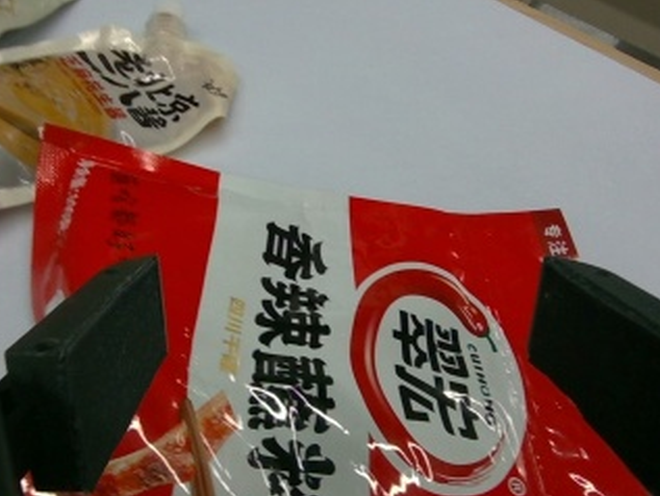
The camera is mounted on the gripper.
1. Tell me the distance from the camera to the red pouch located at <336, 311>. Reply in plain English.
Along the camera's viewing axis, the red pouch located at <336, 311> is 165 millimetres out.
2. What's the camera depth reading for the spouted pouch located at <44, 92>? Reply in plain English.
In this image, the depth of the spouted pouch located at <44, 92> is roughly 180 millimetres.
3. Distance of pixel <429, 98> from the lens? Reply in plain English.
The camera is separated from pixel <429, 98> by 275 millimetres.
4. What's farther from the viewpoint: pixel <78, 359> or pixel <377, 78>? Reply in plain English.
Of the two, pixel <78, 359> and pixel <377, 78>, the farther is pixel <377, 78>.
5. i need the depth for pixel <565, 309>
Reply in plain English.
The camera is separated from pixel <565, 309> by 88 millimetres.
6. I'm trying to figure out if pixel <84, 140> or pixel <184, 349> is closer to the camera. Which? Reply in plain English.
Checking pixel <84, 140> against pixel <184, 349>, the one with less depth is pixel <184, 349>.
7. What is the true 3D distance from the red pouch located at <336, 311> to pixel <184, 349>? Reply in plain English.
The direct distance between the red pouch located at <336, 311> and pixel <184, 349> works out to 57 millimetres.
